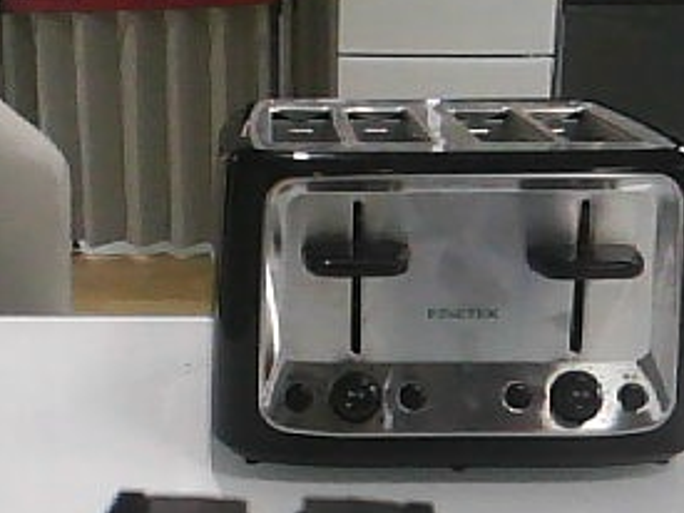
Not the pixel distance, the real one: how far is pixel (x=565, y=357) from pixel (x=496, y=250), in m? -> Approximately 0.069 m.
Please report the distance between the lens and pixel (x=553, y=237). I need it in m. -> Approximately 0.623 m.
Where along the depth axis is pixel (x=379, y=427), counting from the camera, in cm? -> Approximately 63.0 cm.
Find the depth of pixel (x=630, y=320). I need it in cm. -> Approximately 63.7 cm.
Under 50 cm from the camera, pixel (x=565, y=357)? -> No.
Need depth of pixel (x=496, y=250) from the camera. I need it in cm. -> Approximately 62.3 cm.
